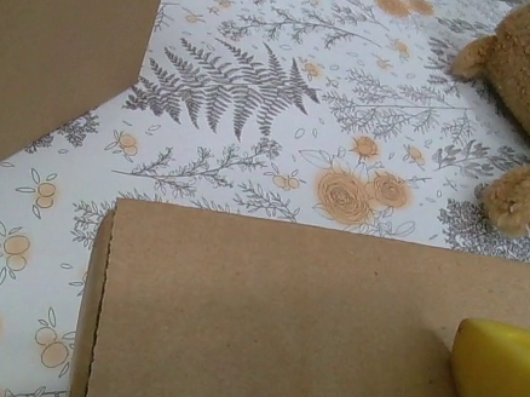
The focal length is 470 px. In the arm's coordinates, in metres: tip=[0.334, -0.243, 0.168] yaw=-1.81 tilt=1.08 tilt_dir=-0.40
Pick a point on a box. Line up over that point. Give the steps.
Box: at (247, 343)
Spot straight below the gripper: (208, 352)
Error right in the image: about 0.004 m
Error up in the image: about 0.000 m
Image right, in the arm's axes = (cos(yaw), sin(yaw)) = (cos(-1.81), sin(-1.81)) = (-0.237, -0.972)
Image up, in the arm's axes = (-sin(yaw), cos(yaw)) = (0.972, -0.237)
Move = error right * image right + error up * image up = 0.004 * (-0.237, -0.972) + 0.000 * (0.972, -0.237) = (-0.001, -0.004) m
Goal = tip + move = (0.334, -0.243) + (-0.001, -0.004) = (0.333, -0.247) m
Length of the move = sqrt((-0.001)^2 + (-0.004)^2) = 0.004 m
Lined up before the move (within 0.02 m)? 0.004 < 0.02, so yes
